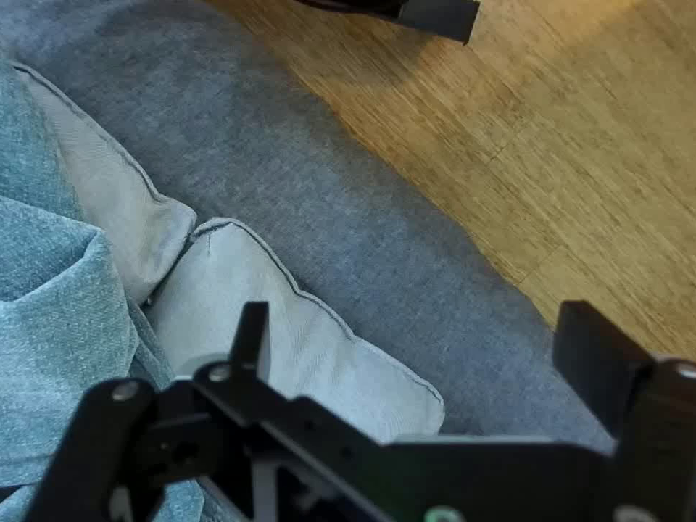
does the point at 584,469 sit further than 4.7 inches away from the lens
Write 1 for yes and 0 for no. 0
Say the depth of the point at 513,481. 3 inches.
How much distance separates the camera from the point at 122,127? 19 inches.
